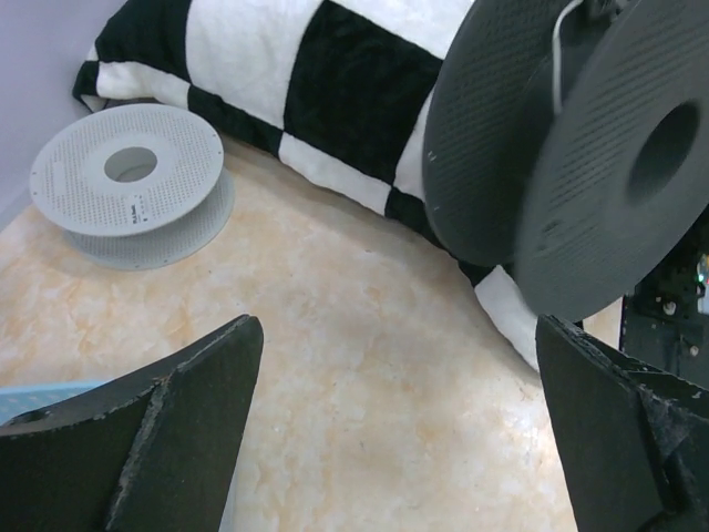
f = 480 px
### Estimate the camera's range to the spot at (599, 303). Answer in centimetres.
26.3 centimetres

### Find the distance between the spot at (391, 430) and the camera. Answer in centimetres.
45.8 centimetres

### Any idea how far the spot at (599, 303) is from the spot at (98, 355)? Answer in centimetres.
46.5 centimetres

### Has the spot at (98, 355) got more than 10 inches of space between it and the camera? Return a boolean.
true

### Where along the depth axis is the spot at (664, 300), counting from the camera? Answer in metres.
0.522 metres

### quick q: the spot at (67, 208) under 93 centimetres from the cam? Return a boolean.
true

